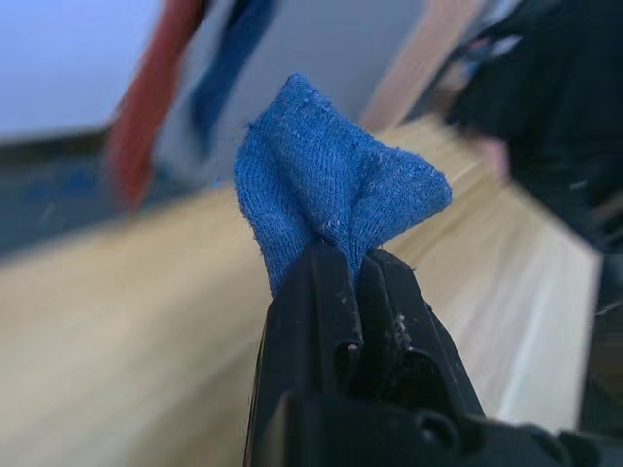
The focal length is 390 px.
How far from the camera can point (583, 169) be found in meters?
0.875

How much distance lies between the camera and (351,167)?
0.100m

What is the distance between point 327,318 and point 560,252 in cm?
34.7

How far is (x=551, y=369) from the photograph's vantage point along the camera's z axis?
246 millimetres

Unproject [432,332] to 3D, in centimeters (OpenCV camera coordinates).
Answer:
(2.1, 1.7, 6.6)

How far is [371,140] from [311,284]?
5.3cm

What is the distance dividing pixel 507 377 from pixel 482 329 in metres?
0.034

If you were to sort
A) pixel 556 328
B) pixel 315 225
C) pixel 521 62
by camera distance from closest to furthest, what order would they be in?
1. pixel 315 225
2. pixel 556 328
3. pixel 521 62

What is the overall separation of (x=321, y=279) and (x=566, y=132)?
99.6 cm

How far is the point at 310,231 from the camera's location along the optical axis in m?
0.096

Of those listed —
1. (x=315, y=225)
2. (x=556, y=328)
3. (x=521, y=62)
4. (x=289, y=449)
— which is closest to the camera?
(x=289, y=449)

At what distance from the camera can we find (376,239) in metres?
0.094

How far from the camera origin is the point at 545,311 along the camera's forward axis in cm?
28.2

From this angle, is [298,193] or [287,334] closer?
[287,334]

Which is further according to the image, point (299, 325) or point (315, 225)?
point (315, 225)

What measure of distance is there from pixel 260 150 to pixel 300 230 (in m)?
0.027

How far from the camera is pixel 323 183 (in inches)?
3.69

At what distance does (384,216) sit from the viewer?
3.72 inches

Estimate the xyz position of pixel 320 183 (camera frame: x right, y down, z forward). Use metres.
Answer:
(0.002, -0.012, 0.094)

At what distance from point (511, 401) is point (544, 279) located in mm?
125

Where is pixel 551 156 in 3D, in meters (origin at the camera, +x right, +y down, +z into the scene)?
(0.547, -0.176, 0.866)

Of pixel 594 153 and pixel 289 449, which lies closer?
pixel 289 449

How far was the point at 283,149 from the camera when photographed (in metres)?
0.100
